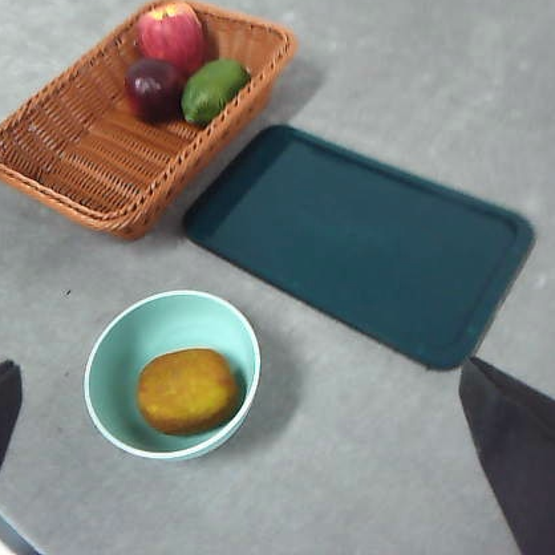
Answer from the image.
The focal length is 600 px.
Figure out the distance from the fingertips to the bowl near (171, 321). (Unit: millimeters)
340 mm

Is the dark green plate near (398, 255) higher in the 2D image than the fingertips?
yes

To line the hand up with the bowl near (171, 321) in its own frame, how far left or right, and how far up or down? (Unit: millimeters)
left by 52 mm, down by 156 mm

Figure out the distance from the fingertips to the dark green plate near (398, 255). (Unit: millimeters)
394 mm

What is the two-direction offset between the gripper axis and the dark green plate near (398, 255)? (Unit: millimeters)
right by 131 mm, down by 123 mm

